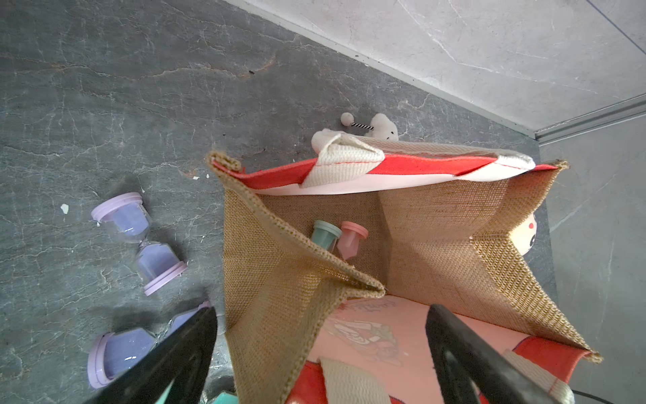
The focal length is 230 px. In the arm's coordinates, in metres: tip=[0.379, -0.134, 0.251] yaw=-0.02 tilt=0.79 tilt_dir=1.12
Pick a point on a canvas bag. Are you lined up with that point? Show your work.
Canvas bag: at (438, 268)
Going straight down, the gripper lands at: (255, 273)
Error right in the image: about 0.164 m
Error up in the image: about 0.011 m
Image right, in the arm's axes = (cos(yaw), sin(yaw)) = (cos(-0.02), sin(-0.02)) = (1.000, -0.020)
Image up, in the arm's axes = (-sin(yaw), cos(yaw)) = (0.020, 1.000)
Move = error right * image right + error up * image up = 0.164 * (1.000, -0.020) + 0.011 * (0.020, 1.000) = (0.164, 0.008) m
Target = tip + move = (0.379, -0.134) + (0.164, 0.008) = (0.543, -0.126) m
Length of the move = sqrt(0.164^2 + 0.008^2) = 0.164 m
Lined up (within 0.02 m)? 0.164 >= 0.02, so no
